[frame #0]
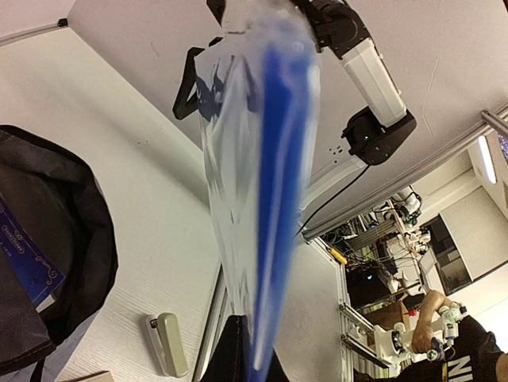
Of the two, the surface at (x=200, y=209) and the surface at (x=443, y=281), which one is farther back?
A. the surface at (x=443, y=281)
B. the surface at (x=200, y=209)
A
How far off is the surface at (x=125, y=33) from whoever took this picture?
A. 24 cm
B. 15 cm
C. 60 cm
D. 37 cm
C
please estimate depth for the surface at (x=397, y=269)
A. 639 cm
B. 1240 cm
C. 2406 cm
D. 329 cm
D
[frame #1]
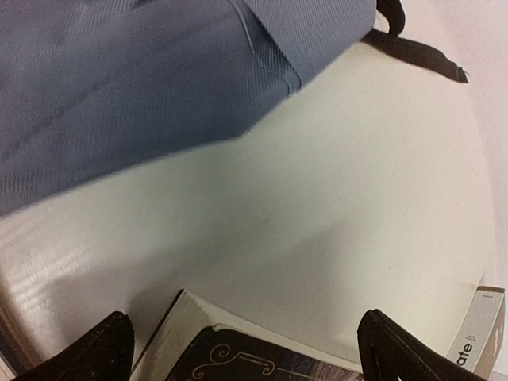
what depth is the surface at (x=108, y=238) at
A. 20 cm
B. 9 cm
B
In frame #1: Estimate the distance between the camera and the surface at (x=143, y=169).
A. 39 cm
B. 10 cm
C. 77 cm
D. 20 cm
B
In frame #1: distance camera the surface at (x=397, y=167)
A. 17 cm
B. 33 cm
A
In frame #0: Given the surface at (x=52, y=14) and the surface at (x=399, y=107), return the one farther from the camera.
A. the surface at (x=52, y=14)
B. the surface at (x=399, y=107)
A
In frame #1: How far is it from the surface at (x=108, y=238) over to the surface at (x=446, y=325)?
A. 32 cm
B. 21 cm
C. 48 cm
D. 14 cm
A
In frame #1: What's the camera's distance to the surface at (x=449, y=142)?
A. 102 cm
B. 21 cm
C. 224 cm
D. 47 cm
B
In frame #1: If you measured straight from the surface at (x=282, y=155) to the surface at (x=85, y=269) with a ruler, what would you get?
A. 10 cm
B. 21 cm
A
